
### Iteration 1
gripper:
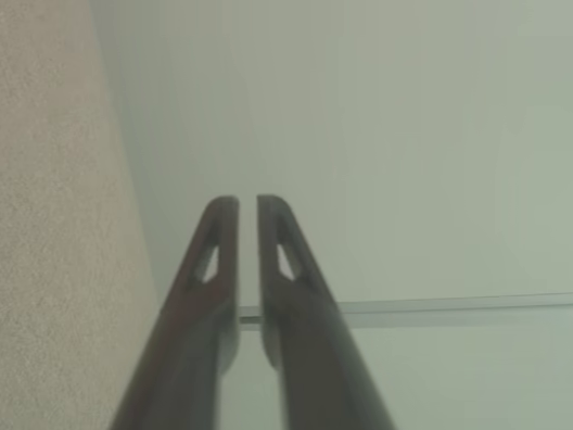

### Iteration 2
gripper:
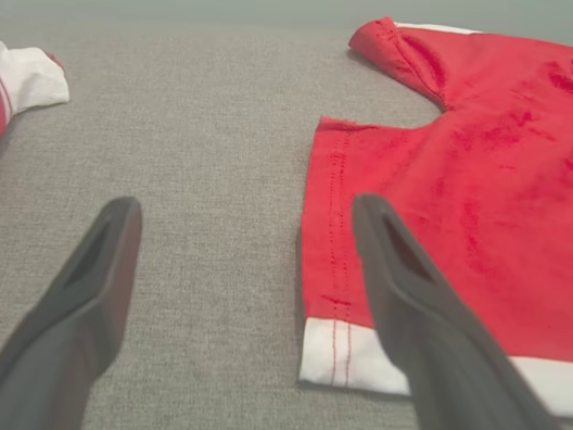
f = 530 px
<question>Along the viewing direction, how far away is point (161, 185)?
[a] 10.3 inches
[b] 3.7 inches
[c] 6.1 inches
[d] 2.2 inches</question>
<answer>a</answer>
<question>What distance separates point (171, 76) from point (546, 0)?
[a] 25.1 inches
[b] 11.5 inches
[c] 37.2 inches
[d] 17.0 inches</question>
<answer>a</answer>
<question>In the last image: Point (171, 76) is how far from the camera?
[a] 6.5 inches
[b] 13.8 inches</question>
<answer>b</answer>
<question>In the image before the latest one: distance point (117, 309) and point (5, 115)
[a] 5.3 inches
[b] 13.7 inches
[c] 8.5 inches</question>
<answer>c</answer>
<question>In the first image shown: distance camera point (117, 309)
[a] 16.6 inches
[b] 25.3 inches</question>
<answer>a</answer>
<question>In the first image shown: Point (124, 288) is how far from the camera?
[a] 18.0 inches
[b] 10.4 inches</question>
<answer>a</answer>
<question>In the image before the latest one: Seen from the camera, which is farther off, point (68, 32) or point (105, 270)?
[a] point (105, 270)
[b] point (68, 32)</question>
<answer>a</answer>
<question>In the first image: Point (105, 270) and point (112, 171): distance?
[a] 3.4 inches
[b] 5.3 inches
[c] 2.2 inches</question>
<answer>a</answer>
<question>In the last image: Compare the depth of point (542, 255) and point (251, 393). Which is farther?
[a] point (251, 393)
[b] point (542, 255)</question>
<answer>b</answer>
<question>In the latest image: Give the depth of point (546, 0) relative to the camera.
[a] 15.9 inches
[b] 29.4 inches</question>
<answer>b</answer>
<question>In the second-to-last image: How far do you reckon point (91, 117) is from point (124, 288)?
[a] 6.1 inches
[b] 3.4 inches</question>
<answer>a</answer>
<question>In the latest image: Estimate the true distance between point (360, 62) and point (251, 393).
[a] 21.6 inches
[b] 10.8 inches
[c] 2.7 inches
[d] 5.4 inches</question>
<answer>b</answer>
